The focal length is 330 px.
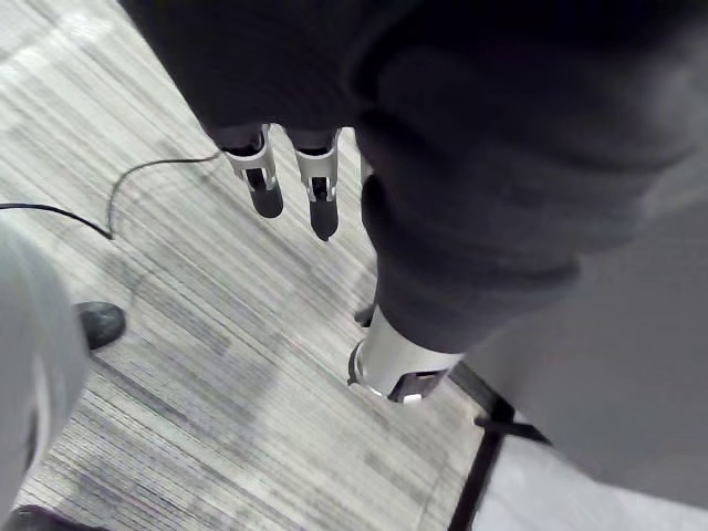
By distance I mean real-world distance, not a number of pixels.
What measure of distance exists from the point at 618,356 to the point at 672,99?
385mm

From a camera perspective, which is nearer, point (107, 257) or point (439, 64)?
point (439, 64)

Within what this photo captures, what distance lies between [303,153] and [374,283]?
1.881 feet

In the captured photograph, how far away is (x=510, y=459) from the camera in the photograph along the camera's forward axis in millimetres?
709

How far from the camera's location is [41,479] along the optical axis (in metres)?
0.432

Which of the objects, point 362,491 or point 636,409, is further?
point 362,491

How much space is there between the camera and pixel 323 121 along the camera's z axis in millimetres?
65

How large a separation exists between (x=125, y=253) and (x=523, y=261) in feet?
2.041

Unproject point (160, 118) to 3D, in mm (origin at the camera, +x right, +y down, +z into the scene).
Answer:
(-356, -283, 585)

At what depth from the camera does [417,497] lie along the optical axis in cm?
67.5

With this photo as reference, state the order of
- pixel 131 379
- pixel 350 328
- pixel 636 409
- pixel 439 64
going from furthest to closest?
pixel 350 328
pixel 131 379
pixel 636 409
pixel 439 64

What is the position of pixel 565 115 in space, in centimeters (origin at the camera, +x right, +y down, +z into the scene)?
(2.0, -1.6, 3.3)

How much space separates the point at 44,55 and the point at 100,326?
448mm

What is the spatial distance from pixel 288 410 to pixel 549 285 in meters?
0.607

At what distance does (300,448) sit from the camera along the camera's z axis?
586 mm

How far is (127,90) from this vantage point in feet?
1.866

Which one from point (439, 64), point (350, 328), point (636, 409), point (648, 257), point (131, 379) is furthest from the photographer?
point (350, 328)

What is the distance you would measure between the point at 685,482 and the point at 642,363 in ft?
0.837

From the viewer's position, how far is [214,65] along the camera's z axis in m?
0.059

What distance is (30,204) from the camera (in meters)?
0.477

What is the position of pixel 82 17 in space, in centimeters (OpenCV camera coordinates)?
(-48.3, -45.2, 55.9)

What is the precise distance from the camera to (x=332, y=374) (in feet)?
2.090

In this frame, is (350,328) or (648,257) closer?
(648,257)
